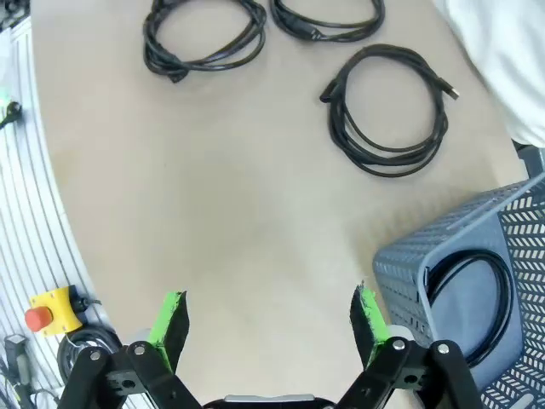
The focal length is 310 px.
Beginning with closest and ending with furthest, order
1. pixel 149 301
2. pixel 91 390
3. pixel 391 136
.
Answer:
pixel 91 390, pixel 149 301, pixel 391 136

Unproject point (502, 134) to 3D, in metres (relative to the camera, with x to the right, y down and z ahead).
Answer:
(0.336, -0.113, 0.352)

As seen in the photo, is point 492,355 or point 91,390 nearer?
point 91,390

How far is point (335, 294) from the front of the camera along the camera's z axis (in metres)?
0.331

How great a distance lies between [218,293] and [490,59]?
18.69 inches

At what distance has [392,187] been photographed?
340mm

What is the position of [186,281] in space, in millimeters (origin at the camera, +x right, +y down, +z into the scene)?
(-95, 77, 324)

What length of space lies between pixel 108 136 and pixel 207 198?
14.6 centimetres

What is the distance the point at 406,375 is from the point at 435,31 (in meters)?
0.460

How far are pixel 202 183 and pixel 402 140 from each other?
0.786 ft

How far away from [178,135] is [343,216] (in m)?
0.206

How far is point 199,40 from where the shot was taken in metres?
0.335

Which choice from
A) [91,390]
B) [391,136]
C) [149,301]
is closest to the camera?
[91,390]

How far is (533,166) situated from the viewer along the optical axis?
357 millimetres

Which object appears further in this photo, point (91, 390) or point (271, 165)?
point (271, 165)

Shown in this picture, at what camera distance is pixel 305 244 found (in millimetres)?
332

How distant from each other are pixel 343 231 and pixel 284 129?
0.130 meters

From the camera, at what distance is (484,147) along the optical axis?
0.349m

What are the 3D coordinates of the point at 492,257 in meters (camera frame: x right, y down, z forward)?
(0.286, 0.060, 0.326)

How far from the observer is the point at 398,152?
33.0 centimetres

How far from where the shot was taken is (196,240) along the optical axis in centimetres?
32.6

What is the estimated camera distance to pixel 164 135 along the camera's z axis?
0.329 metres
